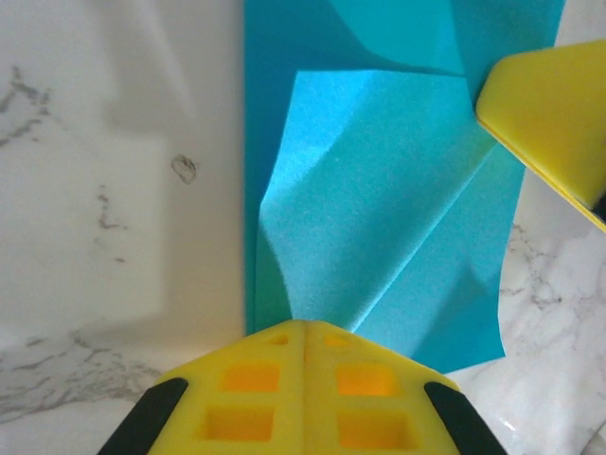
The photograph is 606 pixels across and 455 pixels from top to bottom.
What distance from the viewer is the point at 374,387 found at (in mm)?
71

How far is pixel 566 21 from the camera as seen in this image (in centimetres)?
10.8

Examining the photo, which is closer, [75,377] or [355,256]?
[75,377]

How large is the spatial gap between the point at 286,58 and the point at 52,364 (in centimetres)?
7.1

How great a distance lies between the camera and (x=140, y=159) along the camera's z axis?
63mm

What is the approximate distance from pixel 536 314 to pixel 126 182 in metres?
0.170

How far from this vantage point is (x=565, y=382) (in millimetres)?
207

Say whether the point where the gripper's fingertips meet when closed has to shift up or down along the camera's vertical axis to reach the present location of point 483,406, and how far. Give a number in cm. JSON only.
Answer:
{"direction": "down", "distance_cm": 5.0}

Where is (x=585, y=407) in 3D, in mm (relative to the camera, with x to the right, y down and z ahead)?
(185, 118, 240)

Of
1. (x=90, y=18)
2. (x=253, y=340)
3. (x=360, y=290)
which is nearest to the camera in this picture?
(x=90, y=18)

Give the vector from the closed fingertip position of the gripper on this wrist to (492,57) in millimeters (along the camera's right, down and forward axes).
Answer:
(49, -74, 1)

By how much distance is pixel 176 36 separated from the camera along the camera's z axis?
0.197 feet

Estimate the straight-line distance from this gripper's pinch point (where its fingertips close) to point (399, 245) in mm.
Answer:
36

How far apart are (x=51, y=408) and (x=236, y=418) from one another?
38mm

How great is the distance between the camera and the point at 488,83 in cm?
9.5

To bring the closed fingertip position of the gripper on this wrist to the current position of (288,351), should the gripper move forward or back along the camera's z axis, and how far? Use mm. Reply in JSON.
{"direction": "back", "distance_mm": 22}

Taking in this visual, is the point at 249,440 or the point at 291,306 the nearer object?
the point at 249,440

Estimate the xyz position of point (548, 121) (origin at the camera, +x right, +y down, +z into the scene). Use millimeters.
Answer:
(55, -23, 81)

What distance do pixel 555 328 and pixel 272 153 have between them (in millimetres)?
174

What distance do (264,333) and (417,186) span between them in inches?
2.11

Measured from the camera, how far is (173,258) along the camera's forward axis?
7.2 centimetres

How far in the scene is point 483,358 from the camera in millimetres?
145

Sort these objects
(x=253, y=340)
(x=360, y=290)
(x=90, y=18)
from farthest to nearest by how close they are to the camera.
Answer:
(x=360, y=290) → (x=253, y=340) → (x=90, y=18)

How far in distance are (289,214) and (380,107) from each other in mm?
32

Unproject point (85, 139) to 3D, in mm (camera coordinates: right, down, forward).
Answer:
(-34, -14, 58)

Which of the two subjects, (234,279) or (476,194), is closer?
(234,279)

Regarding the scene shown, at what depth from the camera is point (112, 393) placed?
7.4cm
